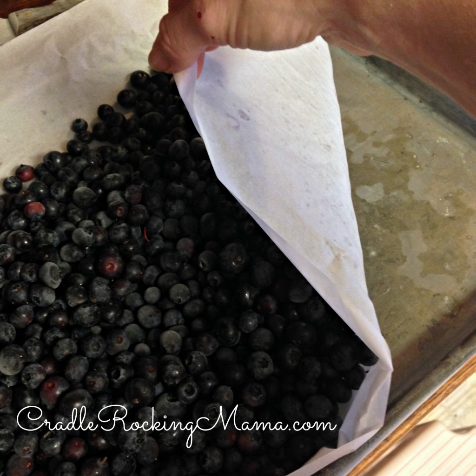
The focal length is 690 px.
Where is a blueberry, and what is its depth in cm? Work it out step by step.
Pixel: (260, 365)
Endpoints: (257, 350), (263, 379)
Size in the image = sqrt((263 - 257)^2 + (379 - 350)^2) = 30 px
True size: about 1.3 cm
Distance = focal length * true size / size in the image = 690 * 1.3 / 30 = 29.9 cm
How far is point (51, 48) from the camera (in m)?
0.38
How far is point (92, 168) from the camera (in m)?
0.35
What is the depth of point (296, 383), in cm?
30.2
